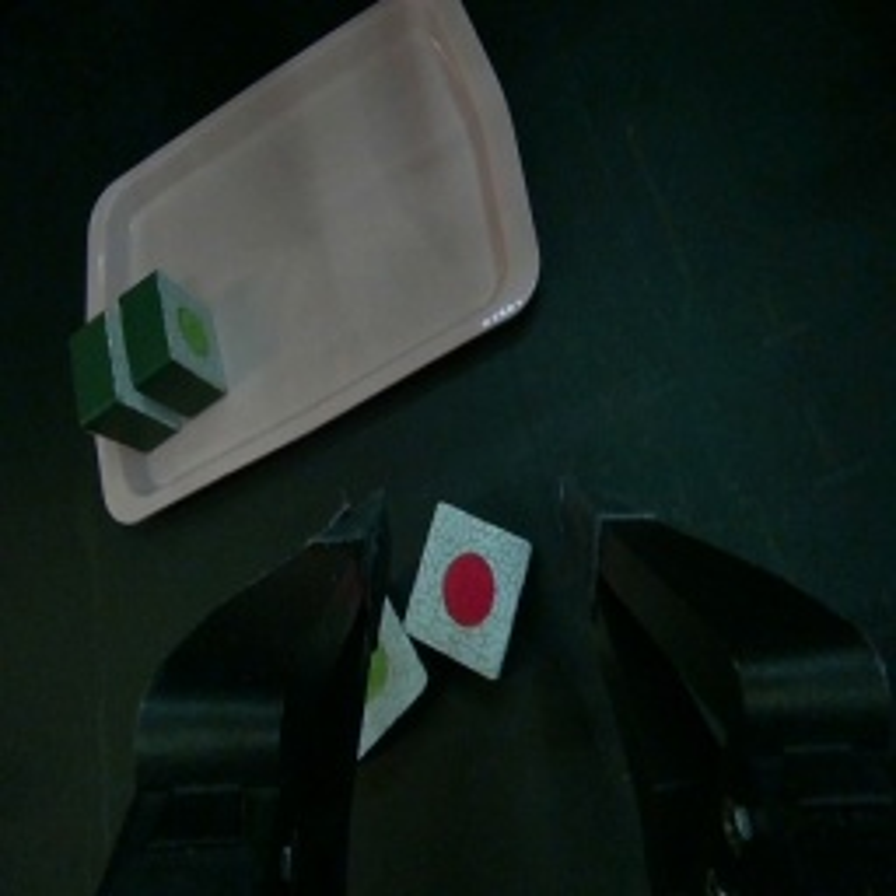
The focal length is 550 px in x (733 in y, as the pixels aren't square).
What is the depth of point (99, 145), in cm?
33.1
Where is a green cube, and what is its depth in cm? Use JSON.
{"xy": [169, 337], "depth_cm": 23.3}
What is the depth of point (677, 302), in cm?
20.6
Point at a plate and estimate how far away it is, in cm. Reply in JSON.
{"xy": [355, 215], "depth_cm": 25.8}
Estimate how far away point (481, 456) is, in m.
0.22
